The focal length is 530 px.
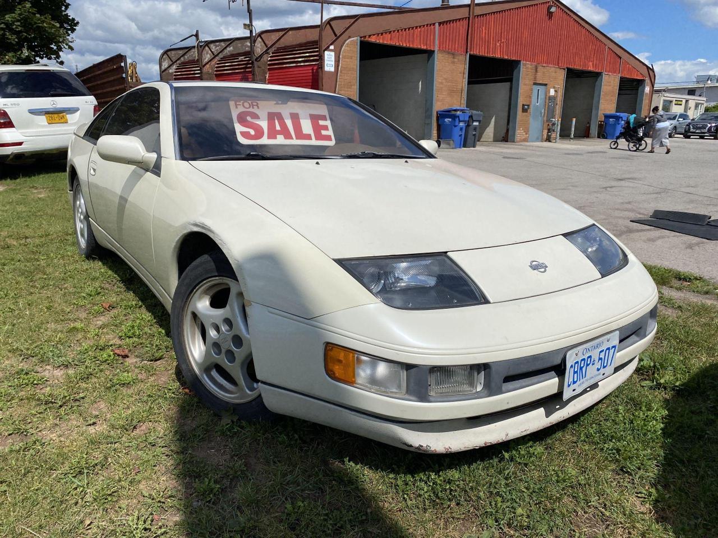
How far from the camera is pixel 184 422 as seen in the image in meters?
2.17

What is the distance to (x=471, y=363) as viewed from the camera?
157cm

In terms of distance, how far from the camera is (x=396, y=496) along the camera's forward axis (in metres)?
1.80

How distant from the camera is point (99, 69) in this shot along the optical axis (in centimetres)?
1466

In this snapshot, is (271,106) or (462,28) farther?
(462,28)

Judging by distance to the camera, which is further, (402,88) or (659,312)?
(402,88)

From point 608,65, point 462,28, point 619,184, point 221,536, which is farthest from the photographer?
point 608,65

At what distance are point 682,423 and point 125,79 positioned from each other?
13038mm

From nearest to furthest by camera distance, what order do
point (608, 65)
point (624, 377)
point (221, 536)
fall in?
point (221, 536), point (624, 377), point (608, 65)

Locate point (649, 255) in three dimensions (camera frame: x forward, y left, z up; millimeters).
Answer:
(4582, -2499, 113)

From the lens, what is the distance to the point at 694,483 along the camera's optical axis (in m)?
1.88

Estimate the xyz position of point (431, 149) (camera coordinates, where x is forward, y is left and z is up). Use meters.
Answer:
(3.44, -0.47, 0.77)

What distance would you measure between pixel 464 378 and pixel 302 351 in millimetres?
513

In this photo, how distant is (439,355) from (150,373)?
64.1 inches

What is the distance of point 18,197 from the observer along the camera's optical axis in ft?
22.8

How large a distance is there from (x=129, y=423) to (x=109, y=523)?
21.0 inches

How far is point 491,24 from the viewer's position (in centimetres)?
1867

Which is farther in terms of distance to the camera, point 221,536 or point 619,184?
point 619,184

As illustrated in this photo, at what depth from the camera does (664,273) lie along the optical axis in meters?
3.99

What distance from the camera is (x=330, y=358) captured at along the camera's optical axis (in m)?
1.65

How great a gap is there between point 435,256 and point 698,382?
62.7 inches

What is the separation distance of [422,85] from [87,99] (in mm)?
12262

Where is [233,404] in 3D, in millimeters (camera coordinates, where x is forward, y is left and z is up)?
(2111, 500, -537)
